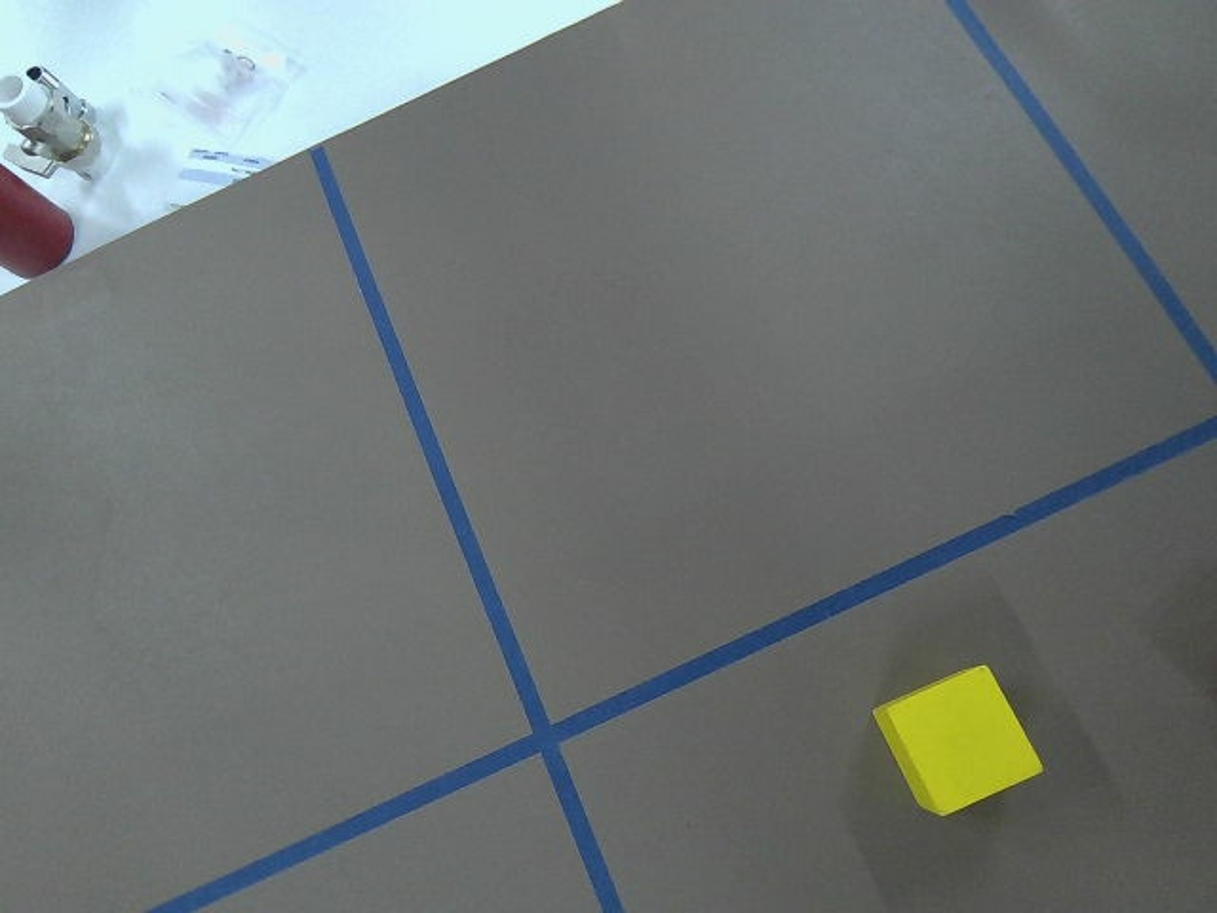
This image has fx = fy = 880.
1. In terms of the image's left and right, which way does the red canister go to reach the yellow block @ <957, 740>?
right
2. Moving the red canister so it sits at the yellow block @ <957, 740>: farther from the camera, or closer to the camera?
closer
3. Considering the gripper fingers open to 10 cm, is the yellow block @ <957, 740> too wide to fit between them? Reply YES or NO.
NO
4. Looking from the red canister in the image, is the yellow block @ <957, 740> up or down?
down
